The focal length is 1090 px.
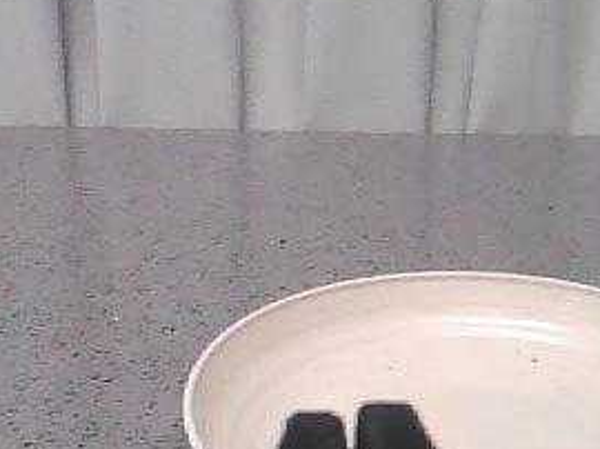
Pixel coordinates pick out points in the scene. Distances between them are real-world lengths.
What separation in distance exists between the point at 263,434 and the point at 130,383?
0.074 metres

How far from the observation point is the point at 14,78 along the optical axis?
2.486ft

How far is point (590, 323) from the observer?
16.39 inches

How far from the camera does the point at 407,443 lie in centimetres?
10.5

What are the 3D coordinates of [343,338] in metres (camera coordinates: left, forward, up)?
(-0.016, 0.411, -0.043)

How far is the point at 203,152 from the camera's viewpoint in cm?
71.1

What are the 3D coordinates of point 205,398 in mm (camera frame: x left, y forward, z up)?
(30, 357, -56)

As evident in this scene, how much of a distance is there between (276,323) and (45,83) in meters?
0.414

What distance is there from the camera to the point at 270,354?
1.290ft

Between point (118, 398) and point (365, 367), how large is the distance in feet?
0.295

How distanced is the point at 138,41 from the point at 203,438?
0.454 metres

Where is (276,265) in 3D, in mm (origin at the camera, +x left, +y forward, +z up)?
(11, 524, -20)

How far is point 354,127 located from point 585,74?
16.4cm

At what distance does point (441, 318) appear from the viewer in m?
0.429

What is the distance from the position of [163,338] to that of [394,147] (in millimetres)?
310

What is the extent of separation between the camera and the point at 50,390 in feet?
1.347

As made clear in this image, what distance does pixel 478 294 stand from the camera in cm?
43.6

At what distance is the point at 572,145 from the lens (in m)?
0.728
